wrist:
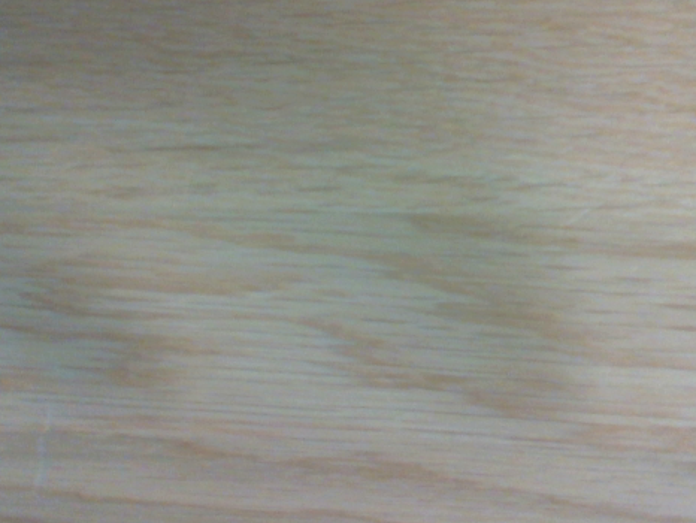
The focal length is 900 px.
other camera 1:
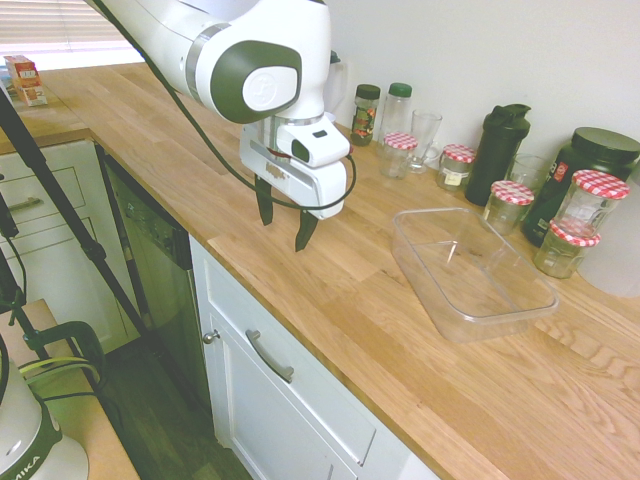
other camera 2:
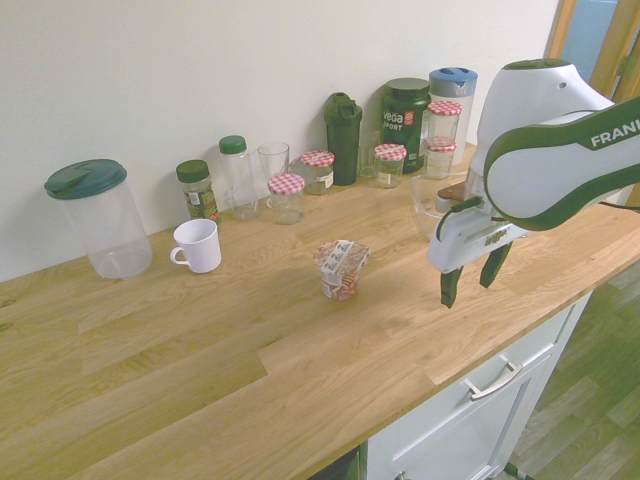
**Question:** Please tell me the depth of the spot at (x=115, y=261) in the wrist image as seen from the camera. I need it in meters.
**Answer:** roughly 0.320 m

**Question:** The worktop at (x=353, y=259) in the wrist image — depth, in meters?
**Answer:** roughly 0.317 m

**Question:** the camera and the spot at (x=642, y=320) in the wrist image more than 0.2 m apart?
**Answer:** yes

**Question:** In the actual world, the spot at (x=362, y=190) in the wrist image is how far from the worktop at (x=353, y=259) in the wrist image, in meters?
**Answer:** roughly 0.024 m

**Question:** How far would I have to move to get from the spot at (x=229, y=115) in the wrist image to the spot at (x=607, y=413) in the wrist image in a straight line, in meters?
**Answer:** roughly 0.167 m

